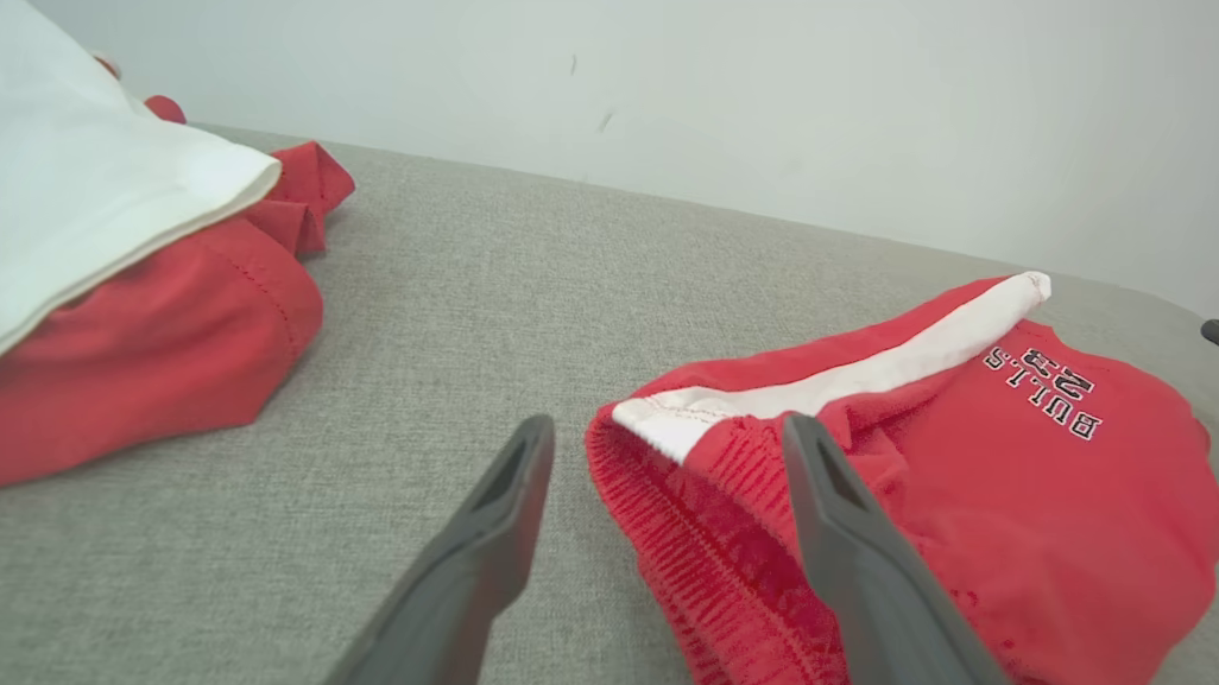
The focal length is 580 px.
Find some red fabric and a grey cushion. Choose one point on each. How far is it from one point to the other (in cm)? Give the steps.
Red fabric: at (158, 361), depth ~ 14.4 cm
Grey cushion: at (143, 595), depth ~ 12.5 cm
Difference across the image ~ 5.6 cm
Depth difference = 14.4 - 12.5 = 1.9 cm
Straight-line distance = sqrt(difference across the image**2 + depth difference**2) = sqrt(5.6**2 + 1.9**2) = 5.9 cm
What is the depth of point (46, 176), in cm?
14.2
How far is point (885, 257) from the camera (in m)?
0.376
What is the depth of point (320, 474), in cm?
15.6
